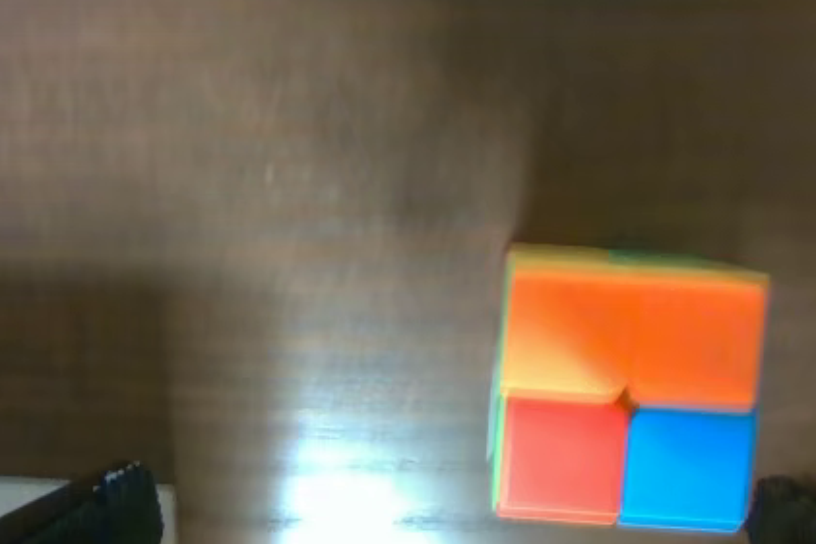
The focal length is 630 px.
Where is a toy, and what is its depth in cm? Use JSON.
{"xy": [632, 330], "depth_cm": 12.0}
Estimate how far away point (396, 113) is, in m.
0.168
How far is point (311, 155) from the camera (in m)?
0.171
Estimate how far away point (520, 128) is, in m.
0.166
